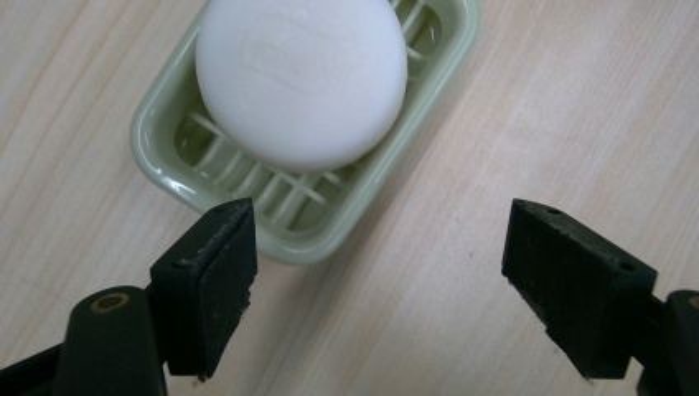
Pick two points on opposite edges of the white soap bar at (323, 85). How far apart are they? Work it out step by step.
True size: about 6.1 cm
Edges: (200, 85), (404, 85)
Apparent size = 404 - 200 = 204 px
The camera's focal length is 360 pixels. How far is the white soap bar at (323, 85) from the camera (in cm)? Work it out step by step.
Depth = focal length * true size / apparent size = 360 * 6.1 / 204 = 10.8 cm
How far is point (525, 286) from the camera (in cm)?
8.9
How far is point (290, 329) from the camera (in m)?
0.159
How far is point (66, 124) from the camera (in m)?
0.152
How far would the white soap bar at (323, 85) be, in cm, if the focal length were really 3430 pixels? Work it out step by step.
Depth = focal length * true size / apparent size = 3430 * 6.1 / 204 = 102.6 cm
